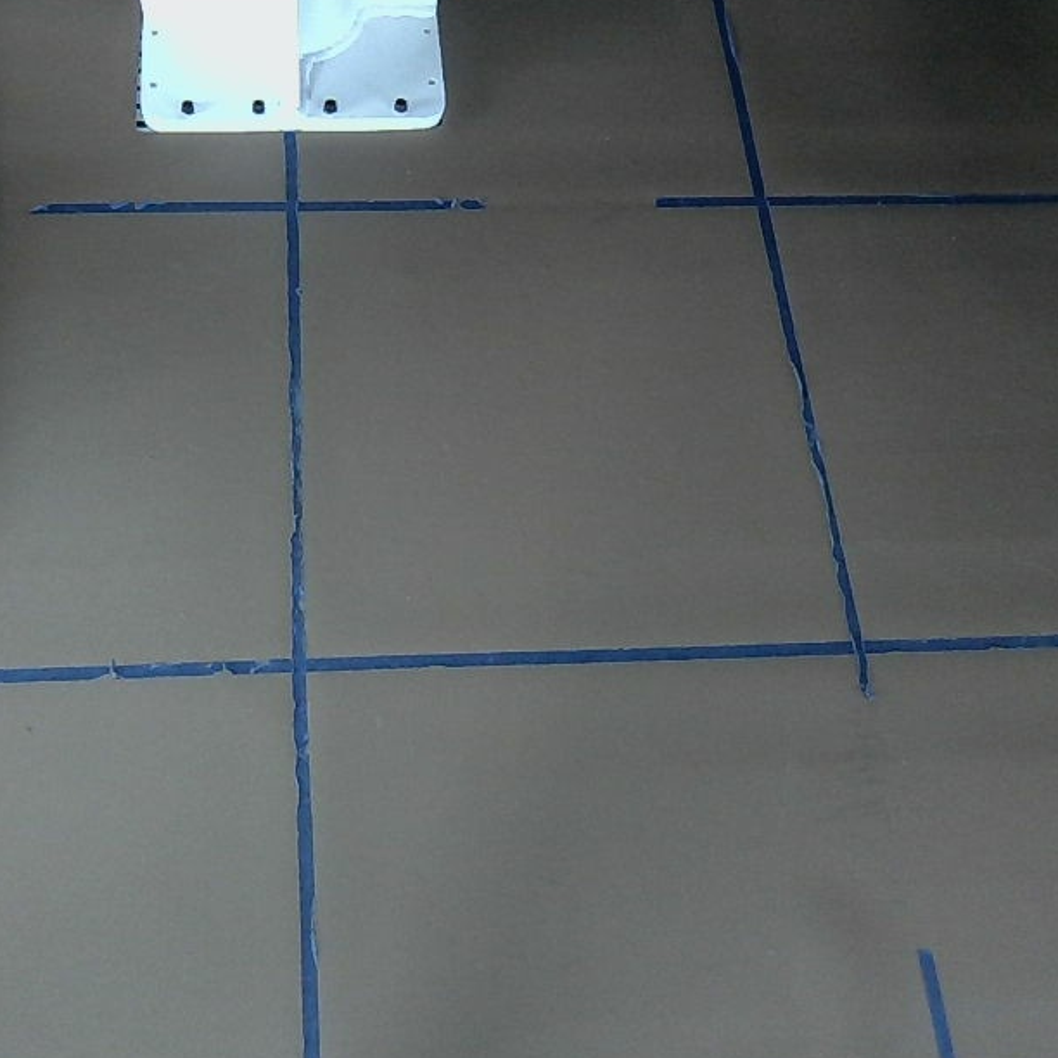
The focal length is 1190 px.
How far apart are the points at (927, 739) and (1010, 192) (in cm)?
50.8
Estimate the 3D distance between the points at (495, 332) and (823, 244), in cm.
29.8
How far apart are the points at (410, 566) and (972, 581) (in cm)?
41.7
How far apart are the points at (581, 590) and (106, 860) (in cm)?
37.8
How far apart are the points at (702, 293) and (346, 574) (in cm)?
38.3
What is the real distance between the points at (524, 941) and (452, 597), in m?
0.24
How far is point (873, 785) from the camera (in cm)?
81.7
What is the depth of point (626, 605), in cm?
86.1
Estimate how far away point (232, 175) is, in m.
1.01
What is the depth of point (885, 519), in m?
0.90
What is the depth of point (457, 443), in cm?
91.2
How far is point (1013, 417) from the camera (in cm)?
94.1
